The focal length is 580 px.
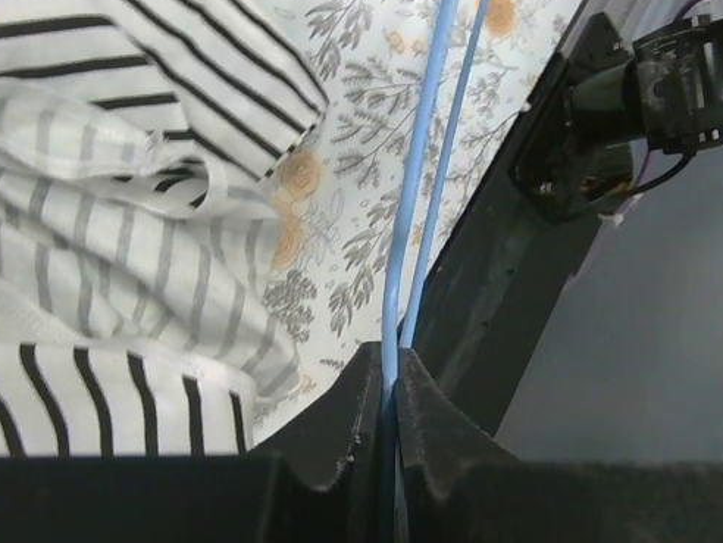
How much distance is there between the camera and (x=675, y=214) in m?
0.583

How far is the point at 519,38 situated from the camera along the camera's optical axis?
457mm

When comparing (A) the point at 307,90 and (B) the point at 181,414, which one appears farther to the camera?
(A) the point at 307,90

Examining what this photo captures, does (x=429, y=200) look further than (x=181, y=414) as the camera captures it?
Yes

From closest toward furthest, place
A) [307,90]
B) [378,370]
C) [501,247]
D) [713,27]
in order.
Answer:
[378,370]
[307,90]
[713,27]
[501,247]

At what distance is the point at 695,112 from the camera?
1.210ft

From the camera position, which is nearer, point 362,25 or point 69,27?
point 69,27

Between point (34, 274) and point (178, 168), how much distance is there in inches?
3.05

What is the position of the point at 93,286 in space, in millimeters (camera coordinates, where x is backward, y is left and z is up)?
(-263, 120, -7)

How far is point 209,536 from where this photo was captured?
0.031 m

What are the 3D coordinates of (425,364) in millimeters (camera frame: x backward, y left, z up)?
(-398, -45, -64)

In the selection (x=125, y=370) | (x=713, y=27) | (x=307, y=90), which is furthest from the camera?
(x=713, y=27)

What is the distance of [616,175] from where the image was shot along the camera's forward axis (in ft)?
1.648

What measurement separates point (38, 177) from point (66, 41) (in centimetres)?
6.1

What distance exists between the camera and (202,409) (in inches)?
8.90

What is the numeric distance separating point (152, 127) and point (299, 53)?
0.093 metres

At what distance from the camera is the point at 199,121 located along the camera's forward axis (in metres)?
0.309

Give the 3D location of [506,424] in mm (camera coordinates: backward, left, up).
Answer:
(-442, -113, -119)

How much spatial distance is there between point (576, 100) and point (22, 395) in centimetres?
42.9

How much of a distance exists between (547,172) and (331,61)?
20.1 centimetres

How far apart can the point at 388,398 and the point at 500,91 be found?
0.388m

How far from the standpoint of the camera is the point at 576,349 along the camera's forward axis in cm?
49.0

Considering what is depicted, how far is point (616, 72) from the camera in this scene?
1.417 feet
